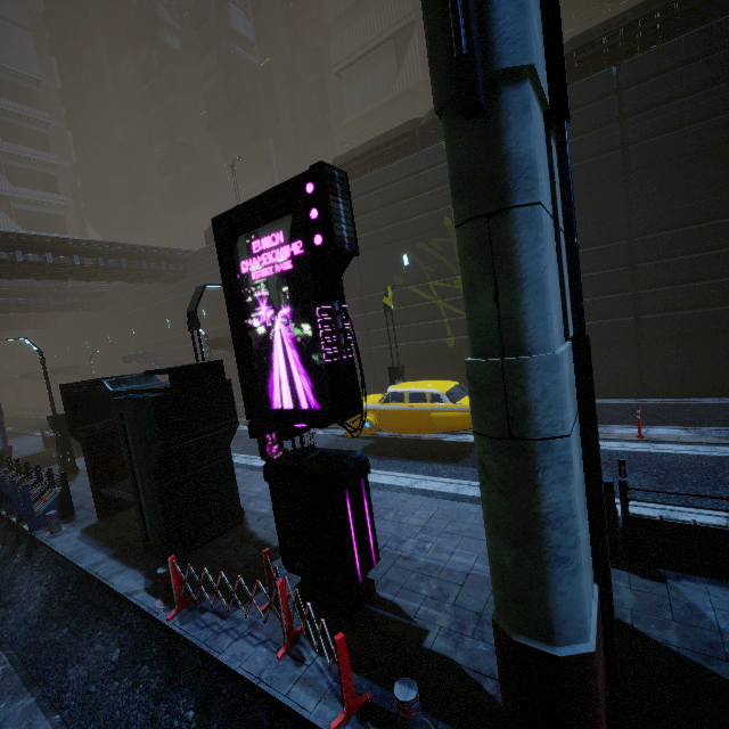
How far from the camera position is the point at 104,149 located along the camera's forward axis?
60.3 m

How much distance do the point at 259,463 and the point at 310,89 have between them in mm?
44555

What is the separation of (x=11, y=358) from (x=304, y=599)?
263ft

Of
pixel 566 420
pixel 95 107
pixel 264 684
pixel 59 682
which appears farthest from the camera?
pixel 95 107

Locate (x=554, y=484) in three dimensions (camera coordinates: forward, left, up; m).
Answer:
(2.84, -1.48, -0.94)

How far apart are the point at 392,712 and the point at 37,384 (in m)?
71.2

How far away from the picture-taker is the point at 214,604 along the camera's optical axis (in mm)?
5926

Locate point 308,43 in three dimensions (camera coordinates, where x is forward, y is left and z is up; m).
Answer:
(42.84, 6.63, 37.69)

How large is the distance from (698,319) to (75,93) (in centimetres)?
8469

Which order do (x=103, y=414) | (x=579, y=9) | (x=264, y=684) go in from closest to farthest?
(x=264, y=684) < (x=103, y=414) < (x=579, y=9)

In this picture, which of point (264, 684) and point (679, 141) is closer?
point (264, 684)

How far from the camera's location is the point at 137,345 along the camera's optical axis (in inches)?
1389

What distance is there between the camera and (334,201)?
14.6ft

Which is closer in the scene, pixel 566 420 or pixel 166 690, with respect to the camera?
pixel 566 420

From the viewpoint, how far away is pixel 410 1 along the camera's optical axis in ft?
101

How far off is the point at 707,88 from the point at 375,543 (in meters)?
17.0

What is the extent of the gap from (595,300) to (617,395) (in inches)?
153

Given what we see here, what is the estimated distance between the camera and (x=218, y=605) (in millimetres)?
5887

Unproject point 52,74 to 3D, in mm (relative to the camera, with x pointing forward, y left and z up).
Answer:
(57688, 49305, 45880)

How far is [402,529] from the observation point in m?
7.32

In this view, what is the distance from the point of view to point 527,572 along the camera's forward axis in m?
3.01

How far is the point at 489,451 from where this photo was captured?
121 inches

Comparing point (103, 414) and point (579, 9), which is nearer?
point (103, 414)
